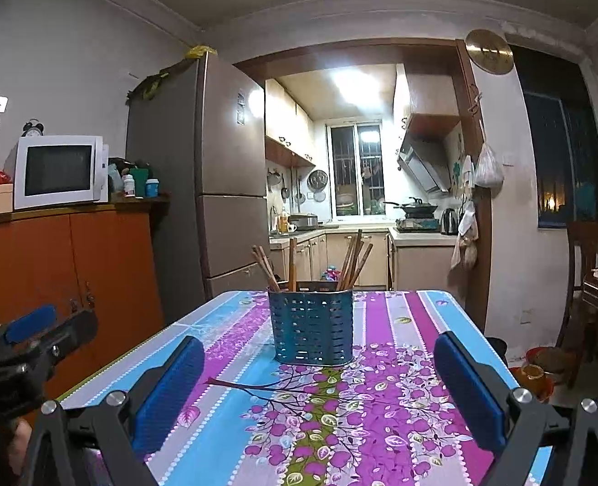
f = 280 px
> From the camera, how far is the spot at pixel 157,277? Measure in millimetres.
1243
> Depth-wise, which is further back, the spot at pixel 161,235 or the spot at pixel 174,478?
spot at pixel 161,235
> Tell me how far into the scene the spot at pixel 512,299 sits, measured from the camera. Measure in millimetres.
1324
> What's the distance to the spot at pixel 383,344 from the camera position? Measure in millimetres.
511
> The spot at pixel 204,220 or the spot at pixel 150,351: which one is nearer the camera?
spot at pixel 150,351
